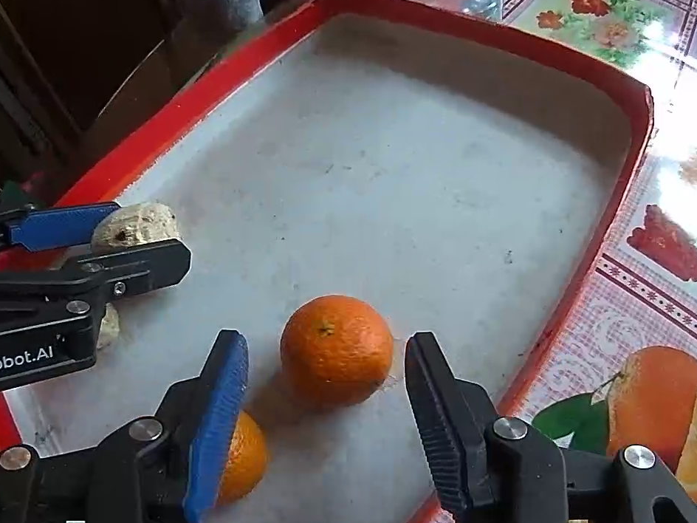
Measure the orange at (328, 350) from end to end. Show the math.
Physical size ≈ 3.4 cm
Opposite edges: (280, 350), (392, 350)
Size in the image = 392 − 280 = 112 px
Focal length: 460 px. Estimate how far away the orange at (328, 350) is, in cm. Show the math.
Distance = focal length × physical size ÷ size in the image = 460 × 3.4 ÷ 112 = 14.0 cm
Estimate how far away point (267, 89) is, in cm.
25.6
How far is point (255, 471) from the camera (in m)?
0.123
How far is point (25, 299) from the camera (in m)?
0.118
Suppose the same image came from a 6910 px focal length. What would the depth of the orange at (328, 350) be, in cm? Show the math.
Distance = focal length × physical size ÷ size in the image = 6910 × 3.4 ÷ 112 = 209.8 cm
